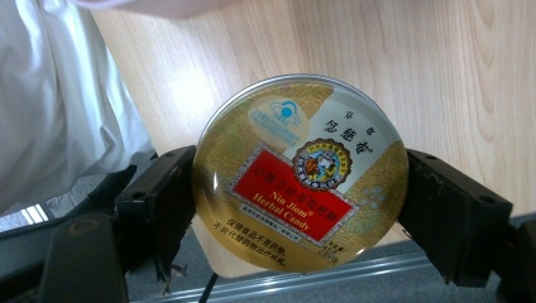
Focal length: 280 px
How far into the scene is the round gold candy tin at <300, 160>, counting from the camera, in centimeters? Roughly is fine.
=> 8 centimeters.
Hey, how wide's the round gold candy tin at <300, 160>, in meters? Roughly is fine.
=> 0.07 meters.
